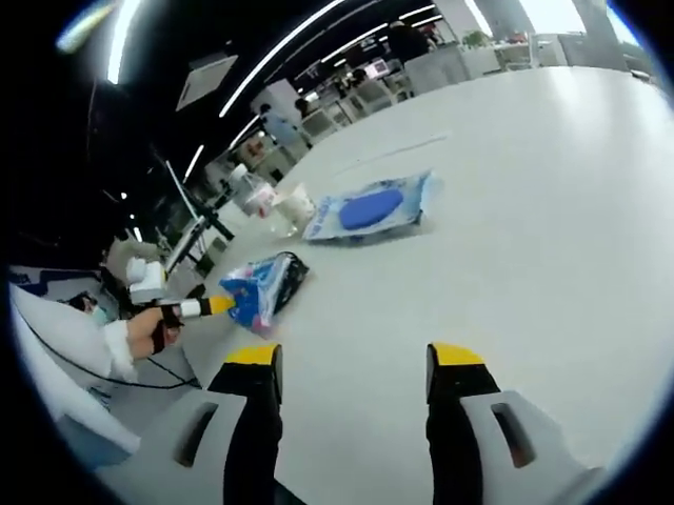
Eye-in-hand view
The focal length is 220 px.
Is the tissue pack at column 263, row 286 nearer to the point the photo was taken from than point column 304, row 114? True or false?
true
Taking point column 520, row 339 as the closer one, how much farther is point column 380, row 58?
approximately 2.38 m
What is the depth value of point column 442, row 322?
approximately 0.16 m
Work out how far point column 407, row 95 is from the tissue pack at column 263, row 286.
approximately 3.13 m
